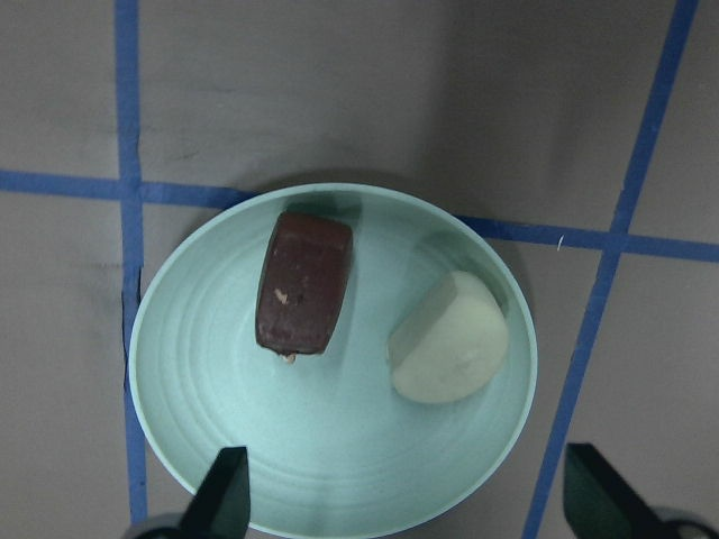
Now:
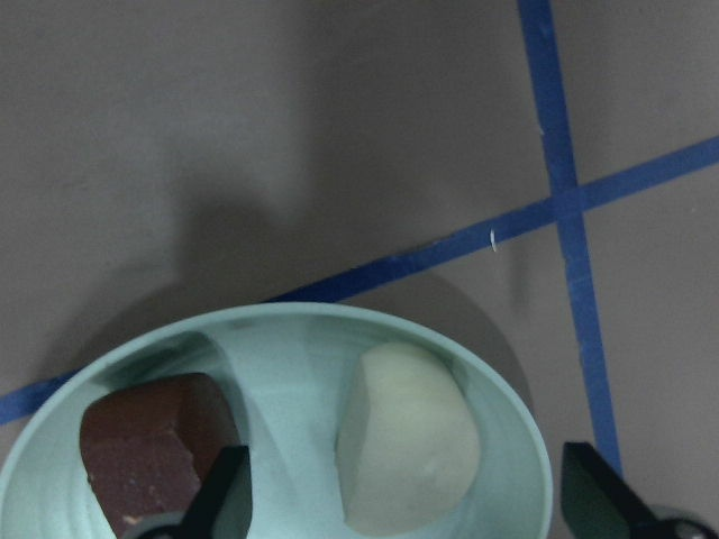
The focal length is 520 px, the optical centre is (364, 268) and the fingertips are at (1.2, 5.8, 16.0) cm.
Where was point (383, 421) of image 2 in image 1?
[460, 307]
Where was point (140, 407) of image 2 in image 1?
[322, 226]
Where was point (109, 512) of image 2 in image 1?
[270, 280]
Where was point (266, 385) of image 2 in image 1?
[371, 266]
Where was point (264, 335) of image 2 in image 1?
[392, 230]
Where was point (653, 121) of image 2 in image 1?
[689, 216]
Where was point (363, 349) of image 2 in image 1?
[448, 271]
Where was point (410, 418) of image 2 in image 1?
[478, 313]
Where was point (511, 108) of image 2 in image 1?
[612, 164]
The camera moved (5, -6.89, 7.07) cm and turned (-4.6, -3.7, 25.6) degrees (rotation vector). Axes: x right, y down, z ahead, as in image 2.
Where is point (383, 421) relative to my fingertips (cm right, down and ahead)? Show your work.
Match in image 1: (460, 307)
Lens distortion: small
Corrected for the turn = (460, 307) rotated by (4.6, 3.7, -25.6) degrees = (493, 213)
Shift in y = 213 - 421 = -208 px
Pixels from centre = 213 - 268 = -55 px
Depth = (focal length · move down - pixels from centre · move ahead) / shift = (520 · (-6.89) - (-55) · 7.07) / (-208) = (-3582.8 - (-388.85)) / (-208) = -3193.95 / (-208) = 15.4 cm
Right of the camera = (x - centre x) · depth / focal length = (383 - 364) · 15.4 / 520 = 0.6 cm
Down from the camera = (y - centre y) · depth / focal length = (421 - 268) · 15.4 / 520 = 4.5 cm
From the fingertips = (right, down, depth) - fingertips = (0.6, 4.5, 15.4) - (1.2, 5.8, 16.0) = (-0.6, -1.3, -0.6) cm
Between the fingers? maybe
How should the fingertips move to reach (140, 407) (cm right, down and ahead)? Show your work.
Match in image 1: (322, 226)
Lens distortion: small
Corrected for the turn = (322, 226) rotated by (4.6, 3.7, -25.6) degrees = (331, 200)
Shift in y = 200 - 407 = -207 px
Pixels from centre = 200 - 268 = -68 px
Depth = (focal length · move down - pixels from centre · move ahead) / shift = (520 · (-6.89) - (-68) · 7.07) / (-207) = (-3582.8 - (-480.76)) / (-207) = -3102.04 / (-207) = 15.0 cm
Right of the camera = (x - centre x) · depth / focal length = (140 - 364) · 15.0 / 520 = -6.5 cm
Down from the camera = (y - centre y) · depth / focal length = (407 - 268) · 15.0 / 520 = 4.0 cm
From the fingertips = (right, down, depth) - fingertips = (-6.5, 4.0, 15.0) - (1.2, 5.8, 16.0) = (-7.7, -1.8, -1.0) cm
Between the fingers? no
